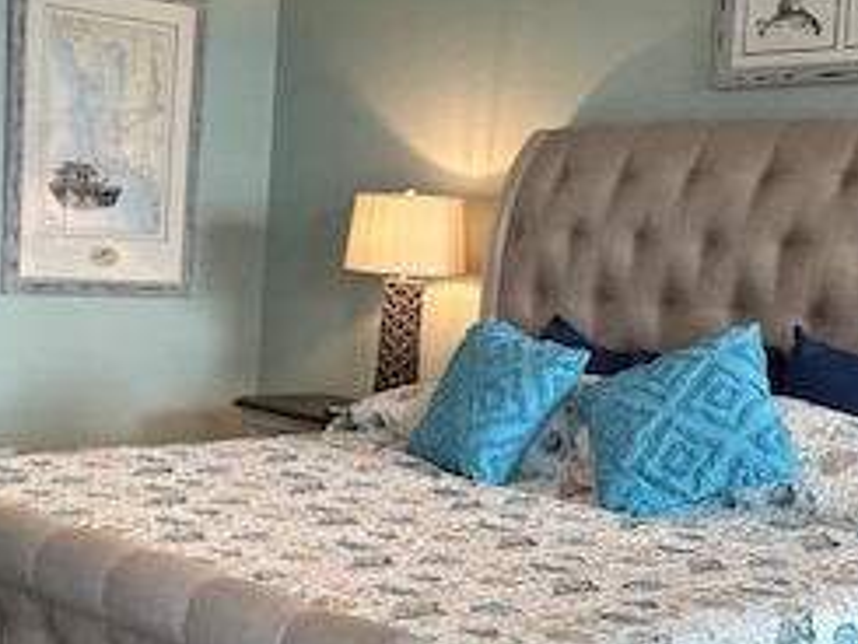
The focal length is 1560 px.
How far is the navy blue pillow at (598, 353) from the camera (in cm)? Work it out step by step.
Edges: (549, 320), (652, 361)
Physical size ~ 29.3 cm
Apparent size = sqrt((652 - 549)**2 + (361 - 320)**2) = 111 px
Depth = focal length * physical size / apparent size = 1560 * 29.3 / 111 = 411.8 cm
